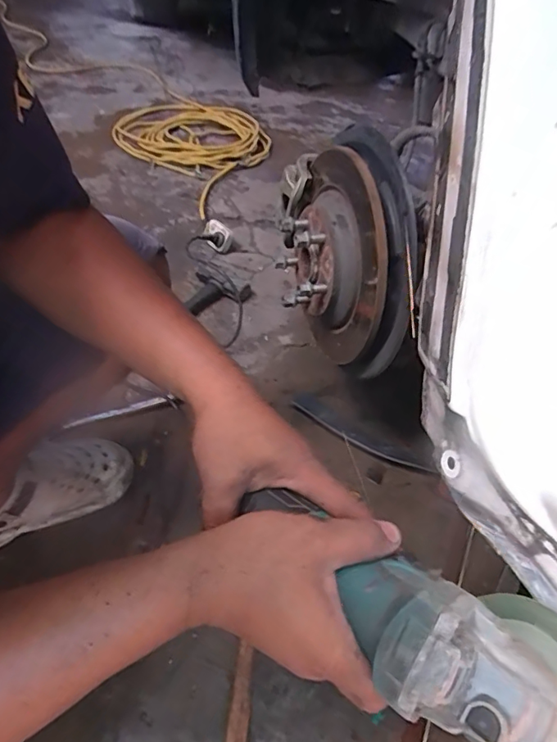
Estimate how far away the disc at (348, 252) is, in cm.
69.7
